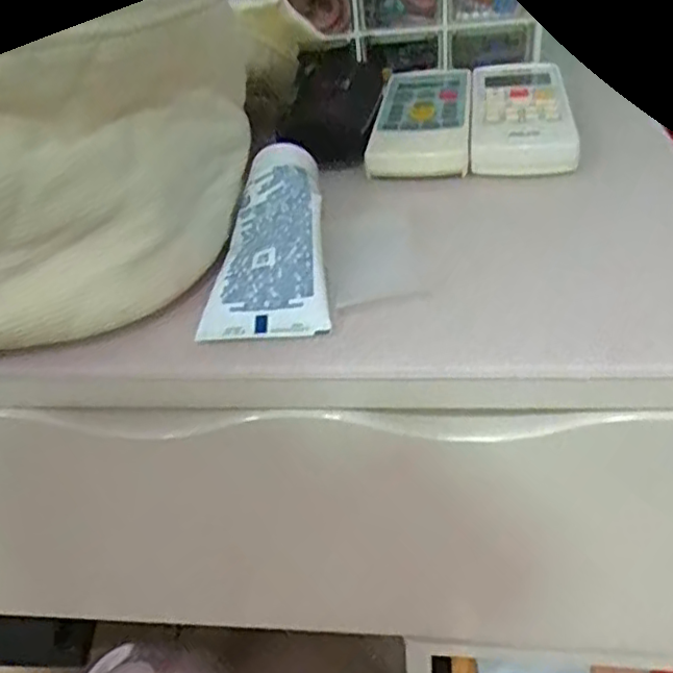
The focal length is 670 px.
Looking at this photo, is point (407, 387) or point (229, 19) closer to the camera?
point (407, 387)

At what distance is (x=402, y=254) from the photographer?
0.291 metres

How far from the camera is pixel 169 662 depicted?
440 mm

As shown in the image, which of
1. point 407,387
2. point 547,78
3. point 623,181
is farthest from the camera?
point 547,78

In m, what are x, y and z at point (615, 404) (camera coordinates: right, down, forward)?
(0.103, 0.025, 0.245)

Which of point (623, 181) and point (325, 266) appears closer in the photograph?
point (325, 266)

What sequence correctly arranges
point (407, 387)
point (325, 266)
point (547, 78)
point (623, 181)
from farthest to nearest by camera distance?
point (547, 78)
point (623, 181)
point (325, 266)
point (407, 387)

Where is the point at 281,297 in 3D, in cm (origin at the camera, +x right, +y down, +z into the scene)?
(-2.2, -1.6, 27.0)

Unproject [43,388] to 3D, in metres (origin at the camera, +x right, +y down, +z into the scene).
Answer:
(-0.119, 0.021, 0.270)

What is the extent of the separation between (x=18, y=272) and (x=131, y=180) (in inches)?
2.15

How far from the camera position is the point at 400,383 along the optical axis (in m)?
0.246

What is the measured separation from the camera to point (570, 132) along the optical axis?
1.138ft

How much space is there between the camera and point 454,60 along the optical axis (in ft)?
1.493

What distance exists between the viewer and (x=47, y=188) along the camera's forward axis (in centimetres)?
23.8

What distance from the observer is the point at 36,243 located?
0.244m

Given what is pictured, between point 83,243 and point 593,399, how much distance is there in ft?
0.659

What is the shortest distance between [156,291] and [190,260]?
0.077ft

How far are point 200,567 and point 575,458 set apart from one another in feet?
0.675

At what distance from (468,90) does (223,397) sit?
26.2cm

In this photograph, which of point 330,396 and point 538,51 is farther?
point 538,51

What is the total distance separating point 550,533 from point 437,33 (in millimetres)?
327

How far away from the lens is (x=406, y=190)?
0.338 meters

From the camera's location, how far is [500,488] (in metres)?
0.290
